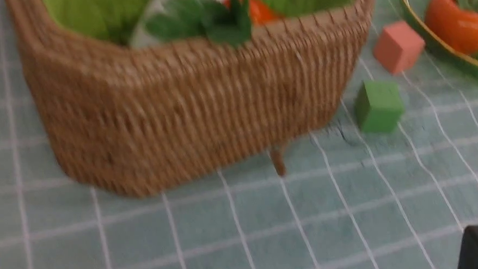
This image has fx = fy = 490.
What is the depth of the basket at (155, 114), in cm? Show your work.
Actual span ≈ 23.8 cm
Edge pixels: (22, 66), (354, 66)
Span in the image = 354 − 22 = 332 px
Distance from the camera = focal length × actual span / span in the image = 490 × 23.8 / 332 = 35.1 cm
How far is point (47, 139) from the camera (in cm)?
39.5
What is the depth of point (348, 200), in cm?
42.3
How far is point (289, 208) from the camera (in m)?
0.406
